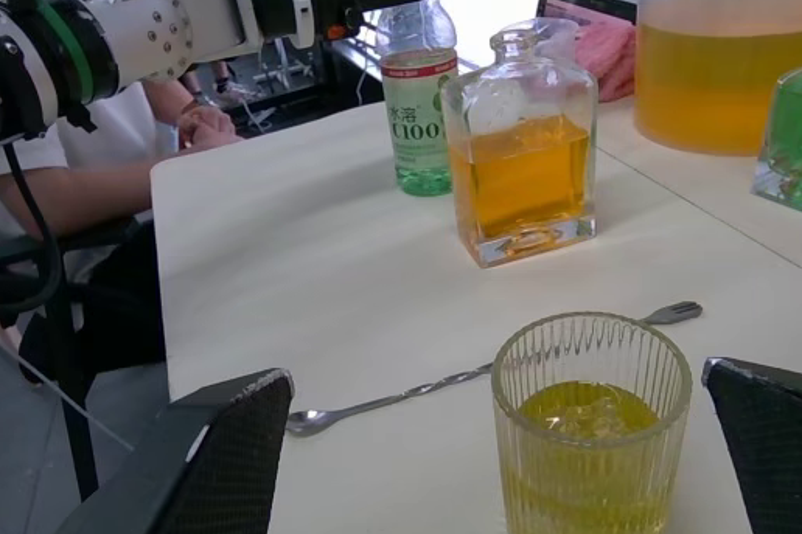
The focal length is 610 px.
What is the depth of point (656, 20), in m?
0.512
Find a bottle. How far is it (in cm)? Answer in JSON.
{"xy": [415, 39], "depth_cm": 46.3}
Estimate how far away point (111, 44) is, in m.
0.359
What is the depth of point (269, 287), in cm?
45.0
